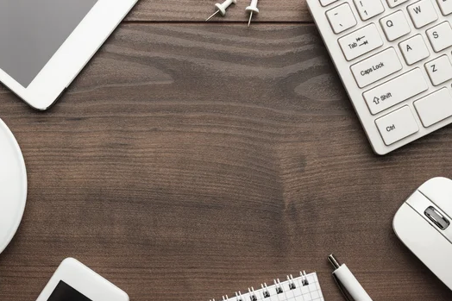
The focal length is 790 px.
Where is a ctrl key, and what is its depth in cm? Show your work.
Position in the image: (397, 125)
Opposite edges: (380, 134), (413, 116)
Size in pixels = sqrt((413 - 380)**2 + (134 - 116)**2) = 38 px
Actual size ~ 2.2 cm
Distance = focal length * actual size / size in pixels = 790 * 2.2 / 38 = 45.7 cm
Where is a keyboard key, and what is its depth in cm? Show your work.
Position in the image: (395, 90)
Opposite edges: (367, 104), (423, 78)
Size in pixels = sqrt((423 - 367)**2 + (104 - 78)**2) = 62 px
Actual size ~ 3.6 cm
Distance = focal length * actual size / size in pixels = 790 * 3.6 / 62 = 45.9 cm
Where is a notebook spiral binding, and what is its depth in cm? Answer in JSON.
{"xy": [239, 298], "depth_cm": 47.3}
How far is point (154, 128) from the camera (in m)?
0.48
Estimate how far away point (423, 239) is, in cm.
46.1
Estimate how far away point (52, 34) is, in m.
0.47
